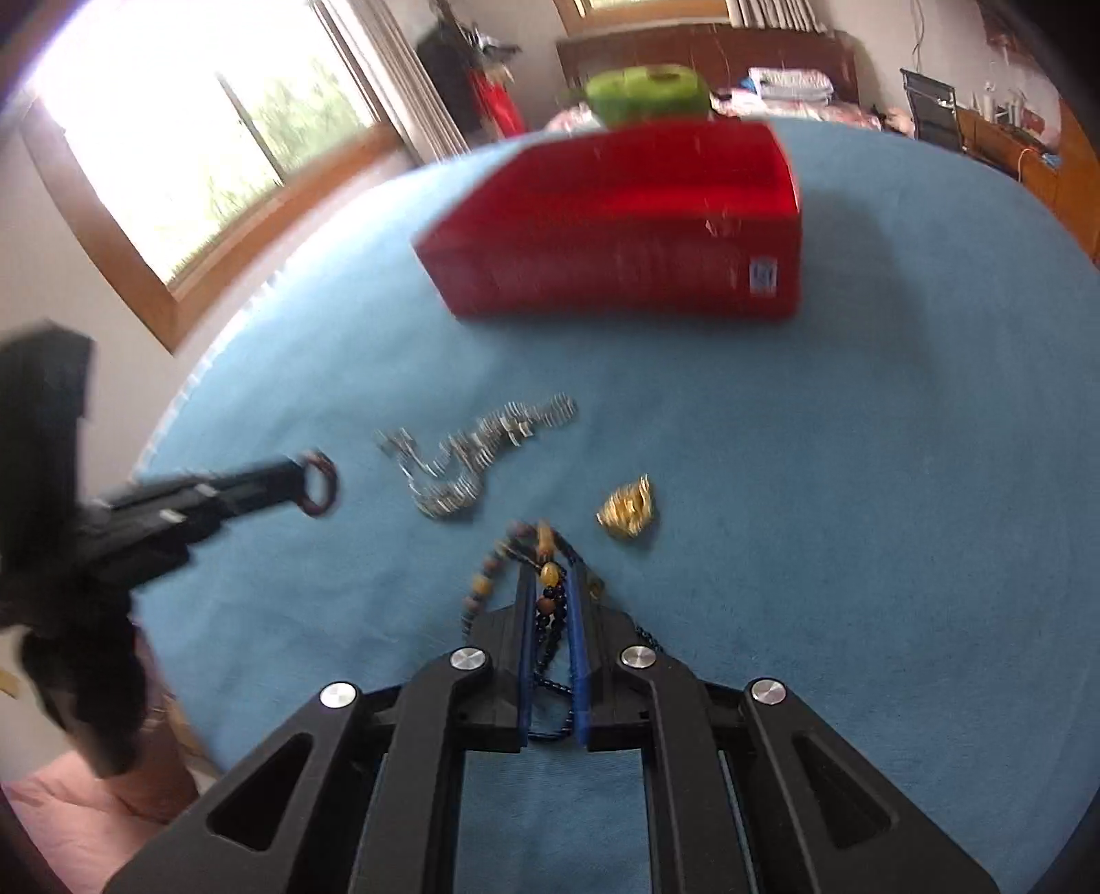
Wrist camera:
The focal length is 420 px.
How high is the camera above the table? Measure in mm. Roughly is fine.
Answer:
159
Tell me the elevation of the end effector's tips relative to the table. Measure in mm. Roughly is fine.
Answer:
37
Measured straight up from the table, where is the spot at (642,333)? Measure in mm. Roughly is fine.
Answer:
0
